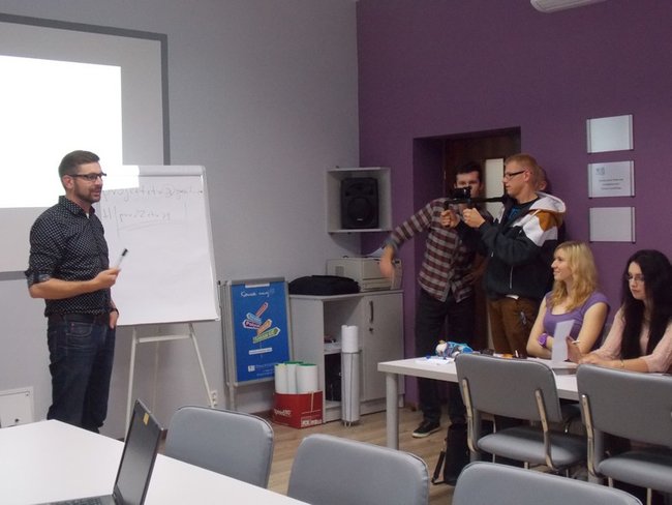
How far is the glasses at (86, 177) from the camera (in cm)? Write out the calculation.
Edge pixels: (70, 176), (106, 174)
Actual size ≈ 17.2 cm
Apparent size = √((106 - 70)² + (176 - 174)²) = 36 px
Focal length ≈ 890 px
Distance = focal length × actual size / apparent size = 890 × 17.2 / 36 = 425.2 cm
